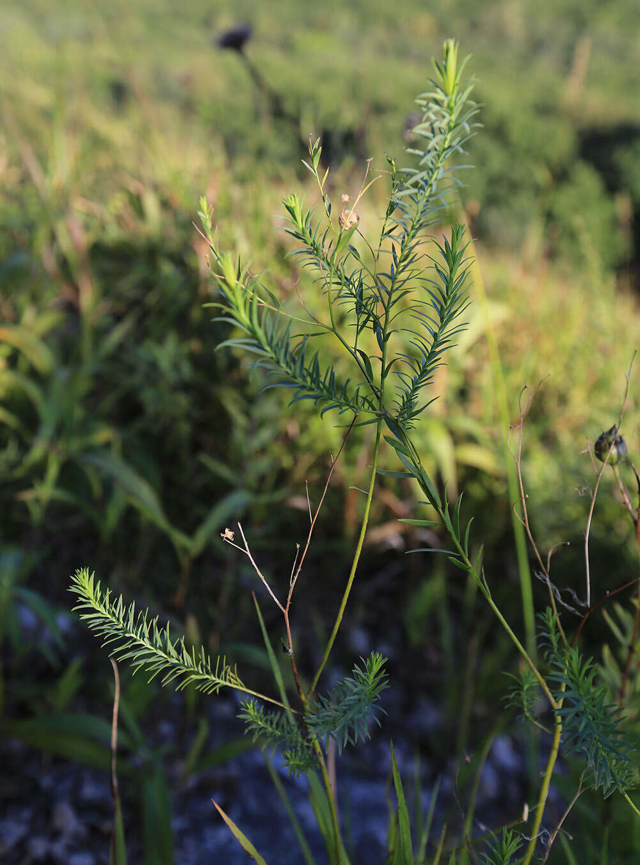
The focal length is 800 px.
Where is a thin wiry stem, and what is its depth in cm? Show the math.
Location: (522, 503)
Endpoints: (520, 392), (566, 646)
Size in the image = sqrt((566 - 520)^2 + (646 - 392)^2) = 258 px
Actual size: about 10.8 cm
Distance from the camera = focal length * actual size / size in the image = 800 * 10.8 / 258 = 33.5 cm
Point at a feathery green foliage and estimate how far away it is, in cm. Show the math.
Location: (147, 640)
Endpoints: (69, 590), (246, 690)
Size in the image = sqrt((246 - 69)^2 + (690 - 590)^2) = 203 px
Actual size: about 7.4 cm
Distance from the camera = focal length * actual size / size in the image = 800 * 7.4 / 203 = 29.2 cm
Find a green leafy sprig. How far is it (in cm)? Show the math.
Location: (350, 704)
Endpoints: (321, 739), (386, 659)
Size in the image = sqrt((386 - 321)^2 + (739 - 659)^2) = 103 px
Actual size: about 3.7 cm
Distance from the camera = focal length * actual size / size in the image = 800 * 3.7 / 103 = 28.7 cm
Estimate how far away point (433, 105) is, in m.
0.247
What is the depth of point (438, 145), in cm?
25.6
